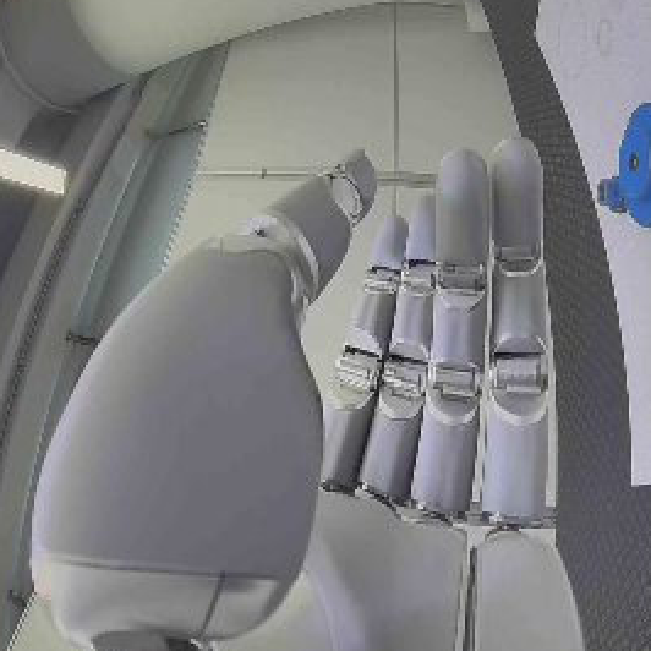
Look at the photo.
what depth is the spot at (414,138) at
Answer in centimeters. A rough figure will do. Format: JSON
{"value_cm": 113}
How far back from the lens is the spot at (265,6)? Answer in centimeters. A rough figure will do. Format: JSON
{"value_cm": 101}
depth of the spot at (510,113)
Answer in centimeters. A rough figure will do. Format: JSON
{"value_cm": 106}
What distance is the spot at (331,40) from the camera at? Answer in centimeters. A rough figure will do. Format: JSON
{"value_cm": 133}
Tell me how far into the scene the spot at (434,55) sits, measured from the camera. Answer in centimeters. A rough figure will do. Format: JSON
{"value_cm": 120}
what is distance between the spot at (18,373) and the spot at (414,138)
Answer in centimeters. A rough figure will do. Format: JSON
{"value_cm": 183}
